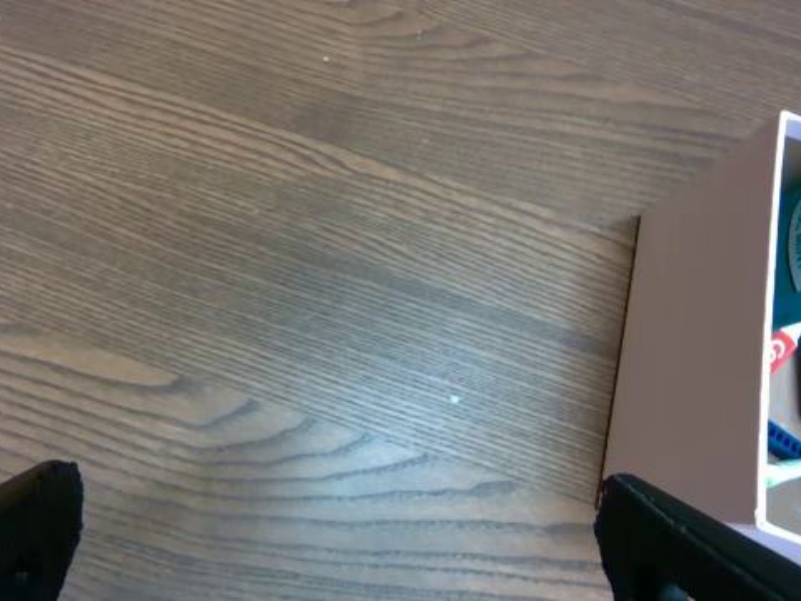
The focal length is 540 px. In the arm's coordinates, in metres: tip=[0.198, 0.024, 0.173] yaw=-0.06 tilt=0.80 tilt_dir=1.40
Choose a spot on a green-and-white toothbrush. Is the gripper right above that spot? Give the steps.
Green-and-white toothbrush: pixel (790, 469)
Going straight down, the gripper lands at: (292, 490)
Error right in the picture ≈ 0.262 m
Error up in the picture ≈ 0.011 m
Picture right, in the arm's axes = (cos(yaw), sin(yaw)) = (cos(-0.06), sin(-0.06)) = (0.998, -0.060)
Picture up, in the arm's axes = (-sin(yaw), cos(yaw)) = (0.060, 0.998)
Move = error right * picture right + error up * picture up = 0.262 * (0.998, -0.060) + 0.011 * (0.060, 0.998) = (0.262, -0.005) m
Target = tip + move = (0.198, 0.024) + (0.262, -0.005) = (0.460, 0.019) m
Length of the move = sqrt(0.262^2 + (-0.005)^2) = 0.262 m
Lined up (within 0.02 m)? 0.262 >= 0.02, so no
